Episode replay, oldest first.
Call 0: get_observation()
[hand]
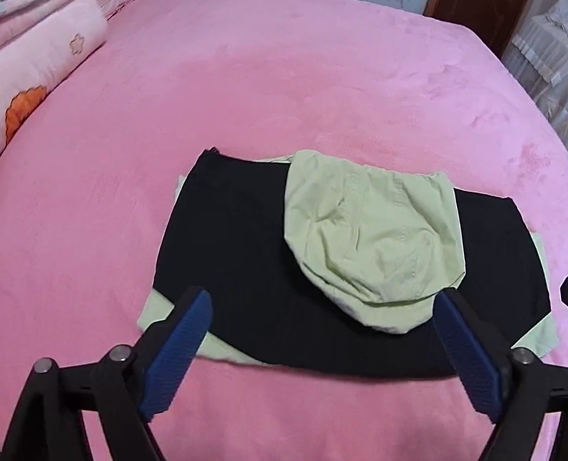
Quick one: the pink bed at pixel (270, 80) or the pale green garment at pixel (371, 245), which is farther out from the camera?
The pink bed
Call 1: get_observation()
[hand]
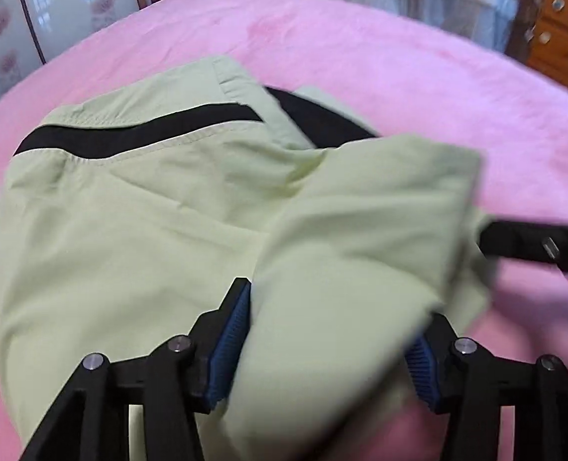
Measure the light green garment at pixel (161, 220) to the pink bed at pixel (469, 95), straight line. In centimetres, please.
30.1 cm
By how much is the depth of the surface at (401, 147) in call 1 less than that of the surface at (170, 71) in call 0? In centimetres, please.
50.6 cm
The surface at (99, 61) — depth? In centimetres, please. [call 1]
56.1 cm
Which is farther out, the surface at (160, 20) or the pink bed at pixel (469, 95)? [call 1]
The surface at (160, 20)
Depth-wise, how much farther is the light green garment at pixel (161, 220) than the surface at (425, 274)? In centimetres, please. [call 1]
5.7 cm
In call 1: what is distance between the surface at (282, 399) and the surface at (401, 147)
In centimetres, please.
10.7 cm
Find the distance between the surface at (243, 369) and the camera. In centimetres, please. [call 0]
31.0 cm
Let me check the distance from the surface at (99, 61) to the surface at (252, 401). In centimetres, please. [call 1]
79.2 cm
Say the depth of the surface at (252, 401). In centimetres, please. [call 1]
8.2 cm
